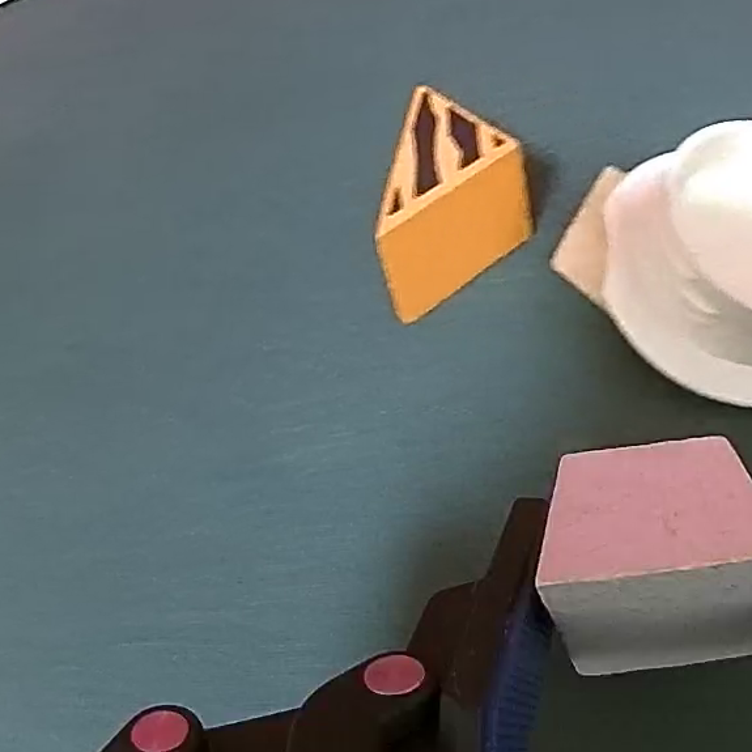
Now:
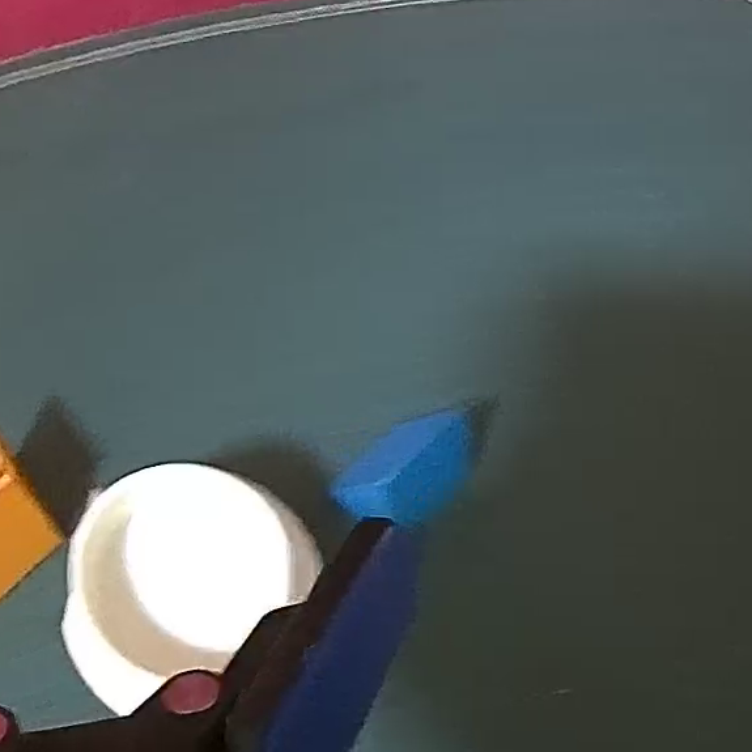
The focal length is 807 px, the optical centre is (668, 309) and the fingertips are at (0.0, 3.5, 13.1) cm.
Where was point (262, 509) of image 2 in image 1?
out of view
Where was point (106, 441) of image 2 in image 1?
[554, 152]
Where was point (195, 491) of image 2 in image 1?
out of view
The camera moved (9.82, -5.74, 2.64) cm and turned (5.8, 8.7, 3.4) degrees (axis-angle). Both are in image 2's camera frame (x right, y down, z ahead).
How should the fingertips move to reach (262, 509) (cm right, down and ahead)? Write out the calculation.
Match in image 1: out of view, so can't triangulate
Depth ≈ 15.4 cm
Right of the camera ≈ -8.7 cm
Down from the camera ≈ 4.3 cm
From the fingertips = (right, down, depth) - fingertips = (-8.7, 4.3, 15.4) - (0.0, 3.5, 13.1) = (-8.7, 0.8, 2.3) cm
Would the fingertips close on that exact spot? no
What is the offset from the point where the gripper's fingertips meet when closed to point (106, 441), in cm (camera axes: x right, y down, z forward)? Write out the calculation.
Match in image 1: (554, 152)
Lens distortion: too large to triangulate
Depth ≈ 19.3 cm
Right of the camera ≈ -16.5 cm
Down from the camera ≈ 3.9 cm
From the fingertips = (right, down, depth) - fingertips = (-16.5, 3.9, 19.3) - (0.0, 3.5, 13.1) = (-16.5, 0.4, 6.2) cm
Would the fingertips close on that exact spot? no
